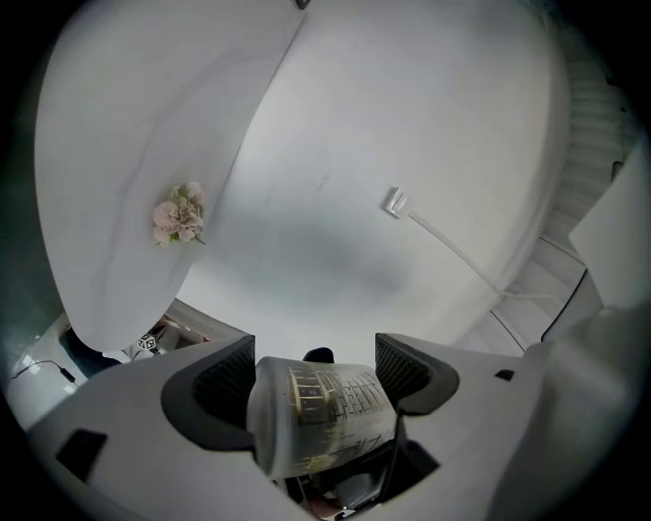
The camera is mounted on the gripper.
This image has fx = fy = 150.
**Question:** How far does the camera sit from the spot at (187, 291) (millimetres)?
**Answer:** 686 millimetres

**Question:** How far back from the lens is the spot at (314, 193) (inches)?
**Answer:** 19.4 inches

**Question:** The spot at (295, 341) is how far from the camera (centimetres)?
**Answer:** 87.3 centimetres

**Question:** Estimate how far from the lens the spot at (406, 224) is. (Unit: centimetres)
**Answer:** 54.4 centimetres

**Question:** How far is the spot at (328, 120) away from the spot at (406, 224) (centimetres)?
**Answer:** 45.7 centimetres

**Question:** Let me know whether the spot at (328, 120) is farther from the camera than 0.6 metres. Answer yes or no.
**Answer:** No

